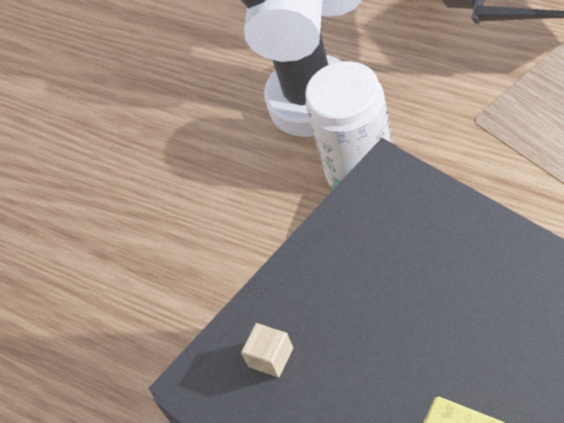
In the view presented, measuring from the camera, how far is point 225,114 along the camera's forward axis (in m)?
1.327

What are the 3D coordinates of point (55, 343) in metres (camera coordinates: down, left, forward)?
(0.148, 0.254, 1.188)

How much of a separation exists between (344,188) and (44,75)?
0.723 m

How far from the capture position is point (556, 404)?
0.702 metres

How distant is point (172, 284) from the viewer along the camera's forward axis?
1200 mm

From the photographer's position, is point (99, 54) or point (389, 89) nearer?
point (389, 89)

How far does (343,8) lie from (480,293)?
1.830 feet

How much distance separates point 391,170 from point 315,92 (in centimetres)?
30.3

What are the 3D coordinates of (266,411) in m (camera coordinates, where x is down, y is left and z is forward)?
(0.140, 0.011, 0.742)

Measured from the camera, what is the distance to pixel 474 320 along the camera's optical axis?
74.8 cm

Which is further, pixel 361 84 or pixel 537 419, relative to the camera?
pixel 361 84

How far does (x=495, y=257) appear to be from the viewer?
77.3cm

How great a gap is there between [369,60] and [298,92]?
0.440 ft

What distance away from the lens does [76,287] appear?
4.020 ft

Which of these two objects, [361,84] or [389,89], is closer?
[361,84]

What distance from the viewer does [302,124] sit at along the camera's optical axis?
125.6cm

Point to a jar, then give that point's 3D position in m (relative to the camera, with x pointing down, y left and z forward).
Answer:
[345, 115], at (-0.099, -0.066, 1.095)

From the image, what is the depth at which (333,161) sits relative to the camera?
116.3cm
